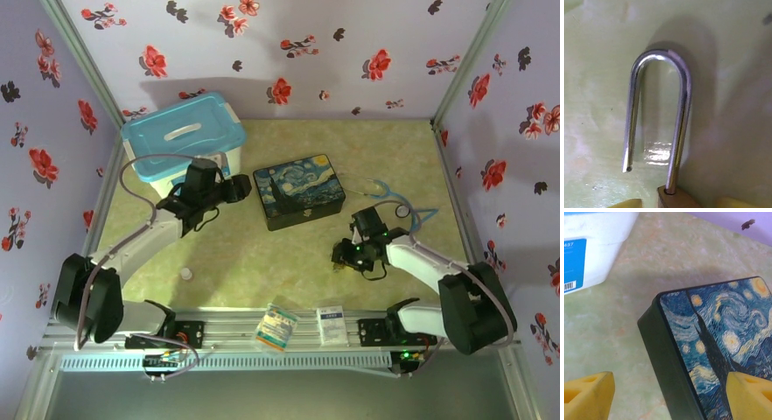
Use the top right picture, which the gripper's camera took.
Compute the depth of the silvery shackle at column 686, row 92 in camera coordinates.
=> 81 mm
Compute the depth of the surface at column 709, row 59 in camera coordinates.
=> 76 mm
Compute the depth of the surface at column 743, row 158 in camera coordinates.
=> 80 mm
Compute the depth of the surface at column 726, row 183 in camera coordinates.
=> 86 mm
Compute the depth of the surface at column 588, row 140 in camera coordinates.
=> 114 mm
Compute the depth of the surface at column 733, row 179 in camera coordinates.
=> 84 mm
